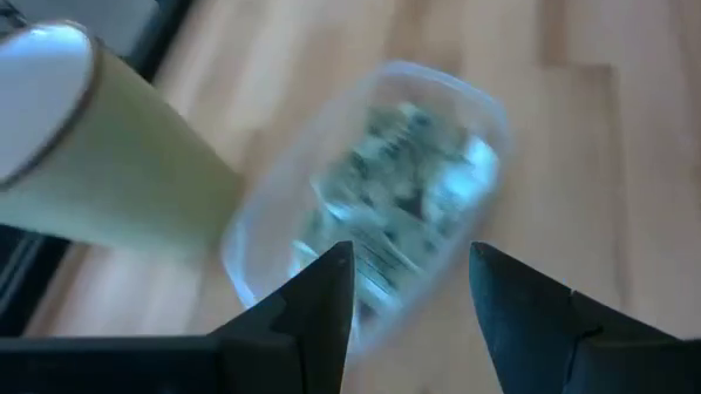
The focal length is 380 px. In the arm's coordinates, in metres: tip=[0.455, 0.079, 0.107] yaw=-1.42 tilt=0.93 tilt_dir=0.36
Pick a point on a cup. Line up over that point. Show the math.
Cup: at (118, 182)
Going straight down, the gripper lands at: (449, 325)
Error right in the picture ≈ -0.134 m
Error up in the picture ≈ 0.052 m
Picture right, in the arm's axes = (cos(yaw), sin(yaw)) = (cos(-1.42), sin(-1.42)) = (0.150, -0.989)
Picture up, in the arm's axes = (-sin(yaw), cos(yaw)) = (0.989, 0.150)
Move = error right × picture right + error up × picture up = -0.134 × (0.150, -0.989) + 0.052 × (0.989, 0.150) = (0.031, 0.140) m
Goal = tip + move = (0.455, 0.079) + (0.031, 0.140) = (0.486, 0.219) m
Length of the move = √(0.031² + 0.140²) = 0.143 m
Lined up to begin with (within 0.02 m)? 0.143 ≥ 0.02, so no
